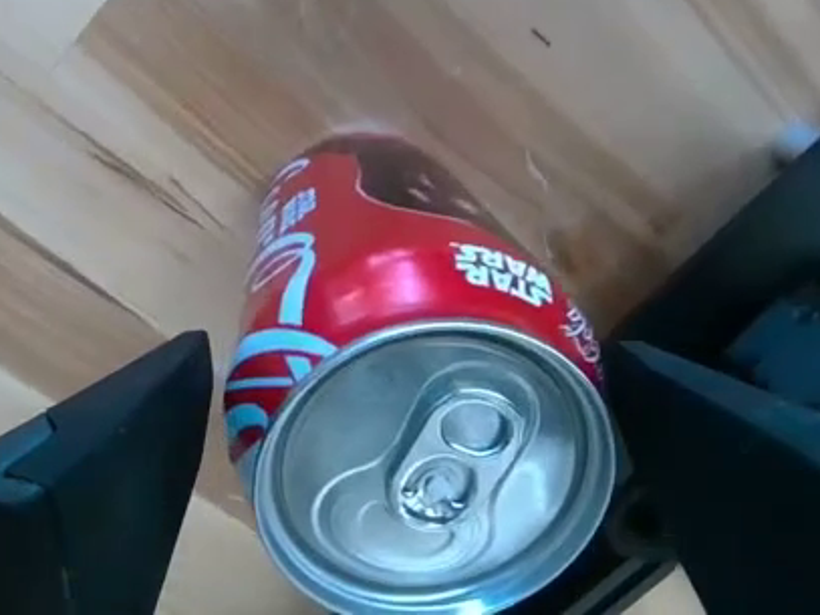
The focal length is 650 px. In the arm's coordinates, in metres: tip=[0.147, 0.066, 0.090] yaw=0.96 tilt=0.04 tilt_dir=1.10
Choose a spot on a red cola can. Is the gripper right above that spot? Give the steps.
Red cola can: at (401, 402)
Going straight down, the gripper lands at: (428, 362)
Offset right in the picture ≈ -0.005 m
Offset up in the picture ≈ -0.001 m
Picture right, in the arm's axes = (cos(yaw), sin(yaw)) = (cos(0.96), sin(0.96)) = (0.574, 0.819)
Picture up, in the arm's axes = (-sin(yaw), cos(yaw)) = (-0.819, 0.574)
Move = offset right · picture right + offset up · picture up = -0.005 · (0.574, 0.819) + (-0.001) · (-0.819, 0.574) = (-0.002, -0.005) m
Target = tip + move = (0.147, 0.066) + (-0.002, -0.005) = (0.145, 0.061) m
Distance to move = √((-0.002)² + (-0.005)²) = 0.005 m
Lined up (within 0.02 m)? 0.005 < 0.02, so yes
